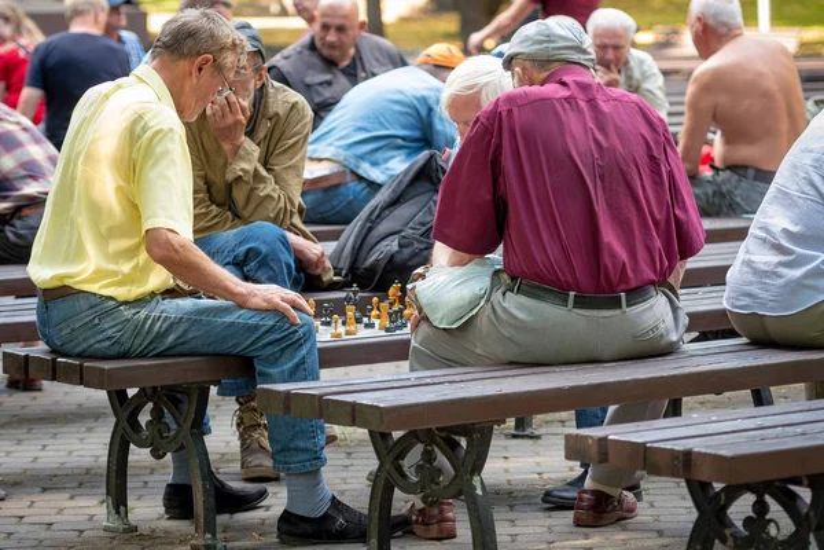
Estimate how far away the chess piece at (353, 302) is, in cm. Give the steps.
Opposite edges: (353, 284), (355, 321)
Actual size ≈ 13.6 cm
Apparent size = √((355 - 353)² + (321 - 284)²) = 37 px
Focal length ≈ 3340 px
Distance = focal length × actual size / apparent size = 3340 × 13.6 / 37 = 1227.7 cm
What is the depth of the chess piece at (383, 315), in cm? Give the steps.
Opposite edges: (384, 301), (382, 330)
Actual size ≈ 10.3 cm
Apparent size = √((384 - 382)² + (330 - 301)²) = 29 px
Distance = focal length × actual size / apparent size = 3340 × 10.3 / 29 = 1186.3 cm
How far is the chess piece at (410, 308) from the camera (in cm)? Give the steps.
Opposite edges: (409, 298), (407, 319)
Actual size ≈ 7.6 cm
Apparent size = √((409 - 407)² + (319 - 298)²) = 21 px
Distance = focal length × actual size / apparent size = 3340 × 7.6 / 21 = 1208.8 cm
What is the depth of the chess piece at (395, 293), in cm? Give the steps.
Opposite edges: (395, 282), (394, 308)
Actual size ≈ 9.4 cm
Apparent size = √((395 - 394)² + (308 - 282)²) = 26 px
Distance = focal length × actual size / apparent size = 3340 × 9.4 / 26 = 1207.5 cm
